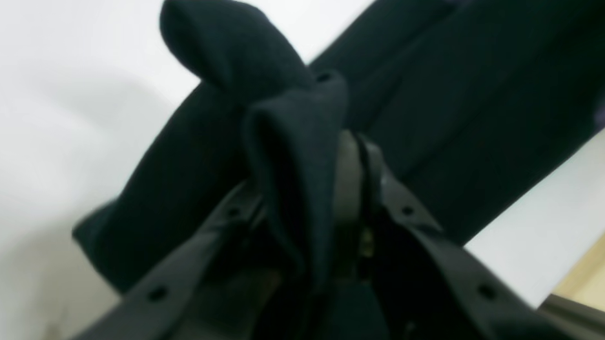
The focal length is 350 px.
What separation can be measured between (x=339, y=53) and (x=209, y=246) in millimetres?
151

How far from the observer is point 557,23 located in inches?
7.97

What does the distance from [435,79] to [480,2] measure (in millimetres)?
59

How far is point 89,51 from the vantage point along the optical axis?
0.653 ft

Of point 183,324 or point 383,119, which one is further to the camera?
point 383,119

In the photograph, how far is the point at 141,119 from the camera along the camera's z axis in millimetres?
198

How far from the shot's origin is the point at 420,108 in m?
0.19

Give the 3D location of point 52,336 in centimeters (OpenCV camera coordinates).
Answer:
(-13.0, 8.7, 18.9)

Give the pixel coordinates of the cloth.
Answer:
(288, 154)

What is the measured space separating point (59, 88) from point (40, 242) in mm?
83

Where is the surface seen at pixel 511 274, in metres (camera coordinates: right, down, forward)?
(0.131, 0.066, 0.210)

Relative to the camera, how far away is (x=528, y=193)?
0.22 metres

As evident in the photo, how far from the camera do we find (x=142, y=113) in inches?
7.80

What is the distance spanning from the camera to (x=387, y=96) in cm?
18.8

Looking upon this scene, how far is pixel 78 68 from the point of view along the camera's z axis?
0.20 m

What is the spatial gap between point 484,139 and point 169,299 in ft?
0.62

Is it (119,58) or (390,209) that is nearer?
(390,209)
